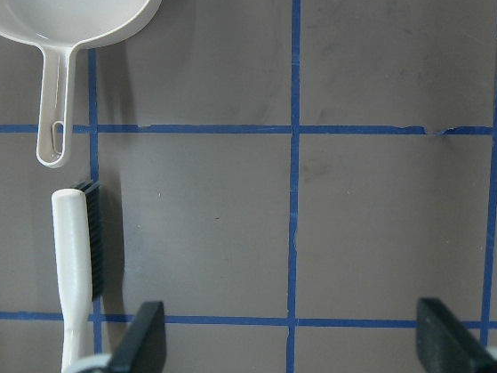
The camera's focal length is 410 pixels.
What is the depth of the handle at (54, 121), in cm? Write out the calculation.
Real size ≈ 12.5 cm
Edges: (52, 167), (59, 47)
Size in pixels = √((59 − 52)² + (167 − 47)²) = 120 px
Distance = focal length × real size ÷ size in pixels = 410 × 12.5 ÷ 120 = 42.7 cm
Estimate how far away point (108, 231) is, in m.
0.51
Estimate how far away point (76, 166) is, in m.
0.50
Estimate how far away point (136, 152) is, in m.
0.50
